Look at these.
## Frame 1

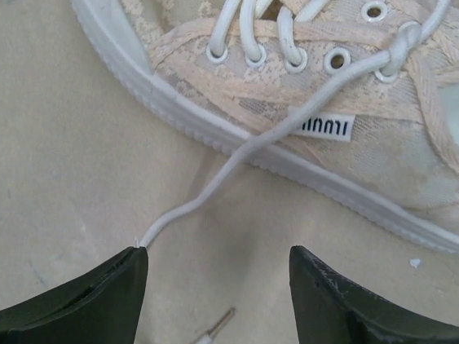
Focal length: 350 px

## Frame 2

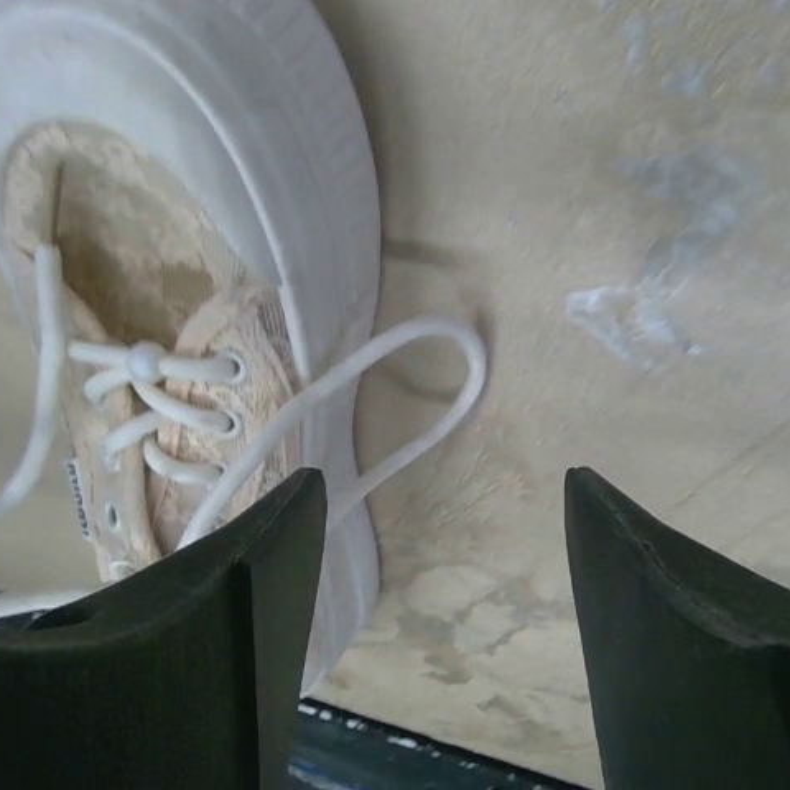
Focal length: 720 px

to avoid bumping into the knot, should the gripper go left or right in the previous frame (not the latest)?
Left.

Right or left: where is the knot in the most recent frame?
Left.

